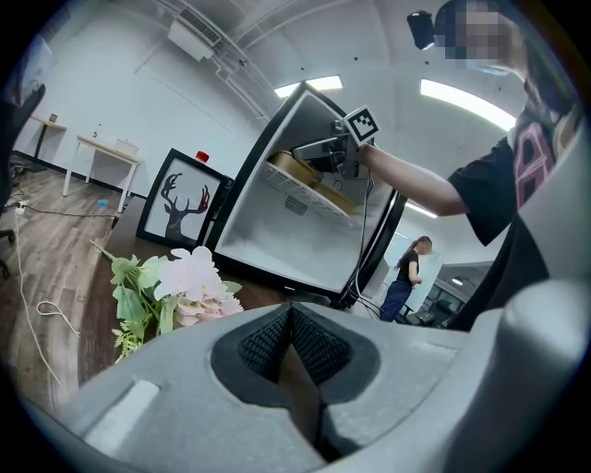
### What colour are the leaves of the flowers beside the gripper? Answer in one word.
Green

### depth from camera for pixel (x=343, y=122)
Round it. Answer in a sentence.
By my estimate, pixel (x=343, y=122) is 24 centimeters from the camera.

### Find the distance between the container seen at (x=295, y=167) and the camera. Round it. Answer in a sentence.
The range from the camera to the container seen at (x=295, y=167) is 32 centimeters.

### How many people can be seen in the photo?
There are two people in the photo.

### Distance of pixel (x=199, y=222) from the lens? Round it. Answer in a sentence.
The distance from the camera to pixel (x=199, y=222) is 29 centimeters.

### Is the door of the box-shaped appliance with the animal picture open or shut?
Open

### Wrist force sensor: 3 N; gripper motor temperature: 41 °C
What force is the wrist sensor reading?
The wrist force sensor reads 3 N.

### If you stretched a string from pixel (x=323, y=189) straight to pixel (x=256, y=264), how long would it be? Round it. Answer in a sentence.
From pixel (x=323, y=189) to pixel (x=256, y=264) it is 28 centimeters.

